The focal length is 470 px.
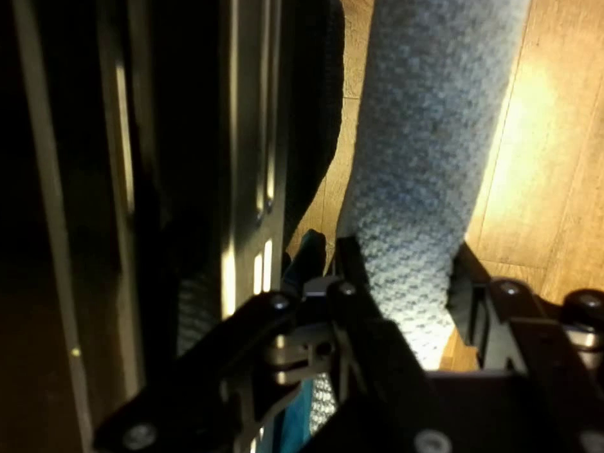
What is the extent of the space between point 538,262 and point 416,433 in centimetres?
105.7

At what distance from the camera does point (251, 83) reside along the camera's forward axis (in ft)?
0.45

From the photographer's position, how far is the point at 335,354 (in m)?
0.12

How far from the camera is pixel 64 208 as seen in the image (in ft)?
0.31

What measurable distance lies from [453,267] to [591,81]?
0.90m

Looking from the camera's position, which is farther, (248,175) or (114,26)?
(248,175)

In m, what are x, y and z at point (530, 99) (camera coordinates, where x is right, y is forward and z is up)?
(0.439, 0.893, 0.245)

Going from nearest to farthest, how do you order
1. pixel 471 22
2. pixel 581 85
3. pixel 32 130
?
pixel 32 130 → pixel 471 22 → pixel 581 85

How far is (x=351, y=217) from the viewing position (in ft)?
0.53

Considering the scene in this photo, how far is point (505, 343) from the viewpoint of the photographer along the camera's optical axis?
103mm

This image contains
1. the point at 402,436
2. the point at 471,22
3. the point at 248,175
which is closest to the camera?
the point at 402,436

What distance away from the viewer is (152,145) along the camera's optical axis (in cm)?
9.6

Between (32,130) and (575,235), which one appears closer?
(32,130)

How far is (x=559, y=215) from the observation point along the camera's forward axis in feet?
3.15

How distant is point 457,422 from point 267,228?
117 mm

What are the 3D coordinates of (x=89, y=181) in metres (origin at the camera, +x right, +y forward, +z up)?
(-0.040, 0.092, 0.009)

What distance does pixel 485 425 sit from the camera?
0.270 feet

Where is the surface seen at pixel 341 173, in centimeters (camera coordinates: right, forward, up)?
(8.0, 95.0, 10.7)

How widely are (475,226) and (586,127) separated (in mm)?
284

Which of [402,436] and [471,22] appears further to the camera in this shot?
[471,22]

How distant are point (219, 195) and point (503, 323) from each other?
74 millimetres

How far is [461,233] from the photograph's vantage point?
5.94 inches

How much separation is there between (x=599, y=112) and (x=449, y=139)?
921 millimetres
